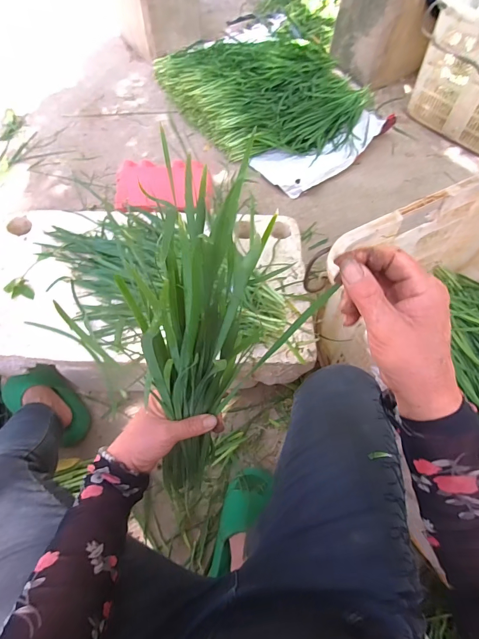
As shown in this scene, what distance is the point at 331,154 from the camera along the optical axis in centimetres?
116.2

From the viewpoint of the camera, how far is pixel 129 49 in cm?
150.8

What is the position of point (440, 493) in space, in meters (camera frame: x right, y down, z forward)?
(0.167, 0.144, 0.290)

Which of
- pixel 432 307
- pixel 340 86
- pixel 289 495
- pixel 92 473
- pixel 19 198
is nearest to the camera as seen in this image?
pixel 432 307

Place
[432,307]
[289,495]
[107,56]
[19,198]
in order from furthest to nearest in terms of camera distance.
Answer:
[107,56], [19,198], [289,495], [432,307]

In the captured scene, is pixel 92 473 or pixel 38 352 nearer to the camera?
pixel 92 473

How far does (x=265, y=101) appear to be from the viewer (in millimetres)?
1162

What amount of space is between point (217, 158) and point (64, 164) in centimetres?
53.2

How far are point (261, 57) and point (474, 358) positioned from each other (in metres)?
1.159

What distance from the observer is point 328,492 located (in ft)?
1.423

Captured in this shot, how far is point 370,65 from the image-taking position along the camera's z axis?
49.66 inches

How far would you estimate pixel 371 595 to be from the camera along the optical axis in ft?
1.219

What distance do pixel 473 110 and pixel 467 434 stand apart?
127.3cm

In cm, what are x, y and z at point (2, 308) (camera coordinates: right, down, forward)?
(-45.2, -2.1, 66.7)

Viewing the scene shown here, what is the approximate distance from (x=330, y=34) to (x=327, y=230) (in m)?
0.990

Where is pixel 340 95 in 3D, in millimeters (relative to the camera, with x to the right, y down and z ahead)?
(358, -790, 1235)

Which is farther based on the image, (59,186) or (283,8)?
(283,8)

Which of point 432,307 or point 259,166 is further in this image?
point 259,166

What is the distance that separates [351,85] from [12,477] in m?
1.577

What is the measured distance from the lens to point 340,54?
1356 millimetres

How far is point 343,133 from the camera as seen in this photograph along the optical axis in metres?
1.210

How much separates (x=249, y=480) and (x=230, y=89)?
1174mm

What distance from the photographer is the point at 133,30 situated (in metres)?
1.385
